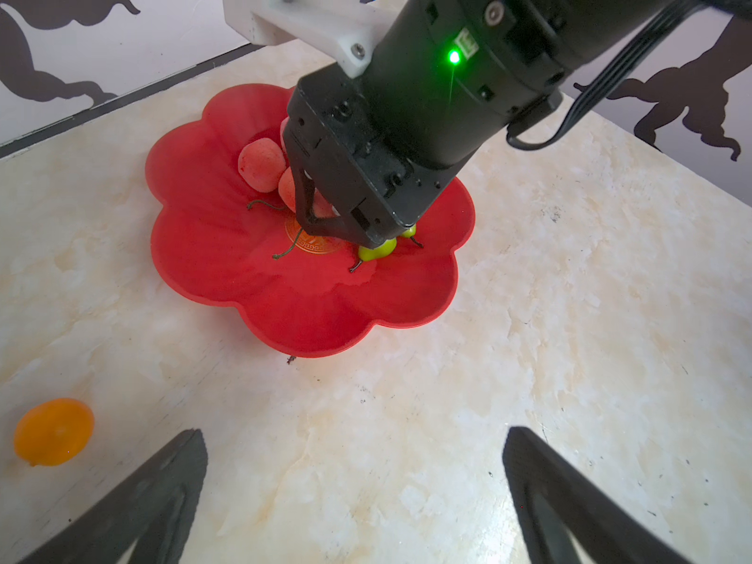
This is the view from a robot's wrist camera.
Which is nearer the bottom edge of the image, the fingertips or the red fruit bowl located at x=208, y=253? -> the fingertips
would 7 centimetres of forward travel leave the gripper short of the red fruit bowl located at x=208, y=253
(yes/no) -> yes
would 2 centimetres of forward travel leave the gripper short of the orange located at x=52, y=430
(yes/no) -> yes
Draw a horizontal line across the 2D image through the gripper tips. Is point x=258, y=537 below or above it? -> below
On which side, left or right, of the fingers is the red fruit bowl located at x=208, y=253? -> left
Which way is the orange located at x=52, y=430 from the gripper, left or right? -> left
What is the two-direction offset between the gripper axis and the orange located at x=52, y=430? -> 15.8 centimetres to the left and 6.0 centimetres down
